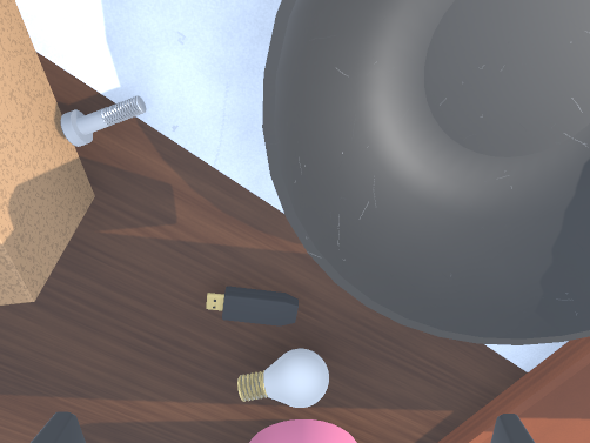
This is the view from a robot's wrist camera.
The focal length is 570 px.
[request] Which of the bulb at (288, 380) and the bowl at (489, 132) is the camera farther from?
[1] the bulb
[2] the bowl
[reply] [1] the bulb
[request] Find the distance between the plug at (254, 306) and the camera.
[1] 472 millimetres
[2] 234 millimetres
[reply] [2] 234 millimetres
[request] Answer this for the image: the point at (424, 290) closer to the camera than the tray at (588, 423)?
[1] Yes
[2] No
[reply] [1] Yes
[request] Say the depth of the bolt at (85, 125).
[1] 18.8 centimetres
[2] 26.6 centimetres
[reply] [1] 18.8 centimetres
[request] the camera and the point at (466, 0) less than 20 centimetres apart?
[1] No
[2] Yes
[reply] [2] Yes
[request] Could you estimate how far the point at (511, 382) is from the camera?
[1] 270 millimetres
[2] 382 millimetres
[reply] [1] 270 millimetres
